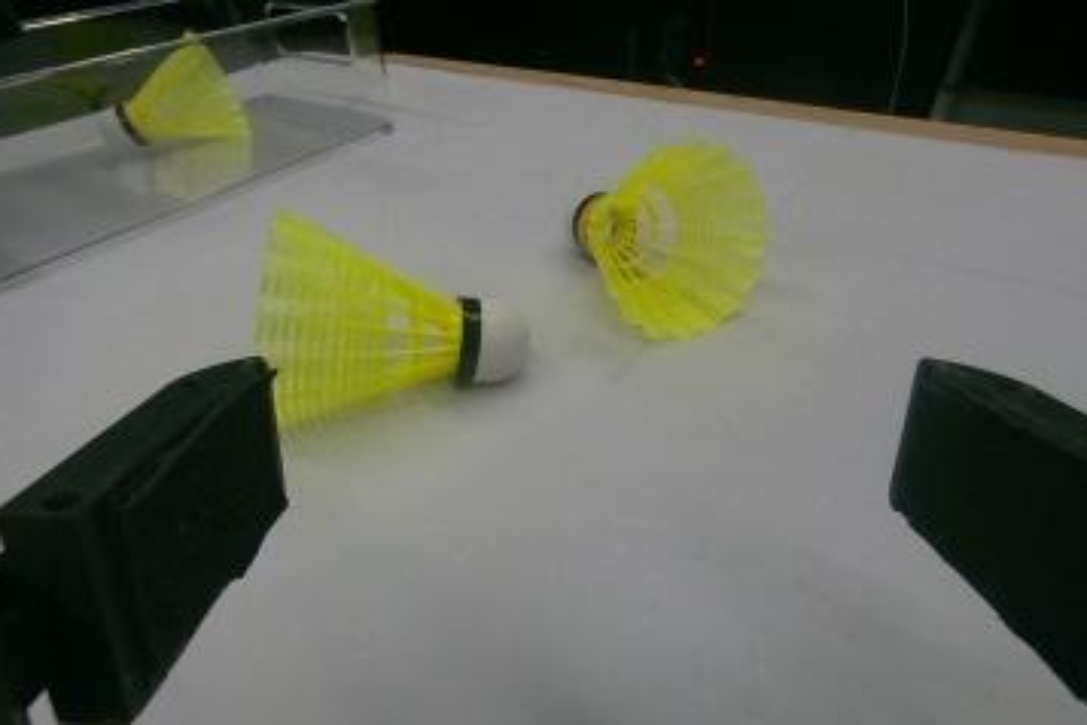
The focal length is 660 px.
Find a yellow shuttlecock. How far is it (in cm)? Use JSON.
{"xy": [668, 233], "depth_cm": 25.4}
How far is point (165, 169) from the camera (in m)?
0.324
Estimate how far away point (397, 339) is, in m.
0.199
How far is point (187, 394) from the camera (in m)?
0.077
